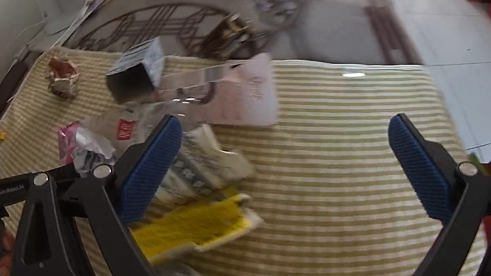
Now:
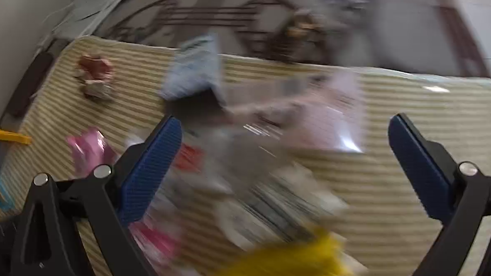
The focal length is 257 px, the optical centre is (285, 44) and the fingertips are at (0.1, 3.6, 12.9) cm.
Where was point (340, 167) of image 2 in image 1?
[253, 141]
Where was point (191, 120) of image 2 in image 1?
[131, 101]
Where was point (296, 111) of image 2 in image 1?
[213, 89]
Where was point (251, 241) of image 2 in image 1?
[170, 195]
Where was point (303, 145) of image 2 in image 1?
[220, 120]
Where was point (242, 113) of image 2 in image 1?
[171, 93]
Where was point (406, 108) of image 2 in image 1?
[321, 92]
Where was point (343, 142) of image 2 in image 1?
[254, 119]
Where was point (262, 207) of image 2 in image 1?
[180, 167]
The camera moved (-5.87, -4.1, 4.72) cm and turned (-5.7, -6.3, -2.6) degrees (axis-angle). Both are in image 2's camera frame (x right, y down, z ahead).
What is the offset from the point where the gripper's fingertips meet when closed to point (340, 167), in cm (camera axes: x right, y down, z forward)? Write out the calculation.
Match in image 1: (253, 141)
Lens distortion: too large to triangulate
Depth ≈ 22.3 cm
Right of the camera ≈ 5.4 cm
Down from the camera ≈ 11.9 cm
From the fingertips = (right, down, depth) - fingertips = (5.4, 11.9, 22.3) - (0.1, 3.6, 12.9) = (5.3, 8.3, 9.4) cm
Would the fingertips close on that exact spot? no
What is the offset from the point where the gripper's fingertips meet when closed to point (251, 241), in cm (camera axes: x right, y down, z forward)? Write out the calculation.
Match in image 1: (170, 195)
Lens distortion: too large to triangulate
Depth ≈ 14.7 cm
Right of the camera ≈ -2.5 cm
Down from the camera ≈ 14.6 cm
From the fingertips = (right, down, depth) - fingertips = (-2.5, 14.6, 14.7) - (0.1, 3.6, 12.9) = (-2.6, 11.0, 1.8) cm
Would the fingertips close on that exact spot? no
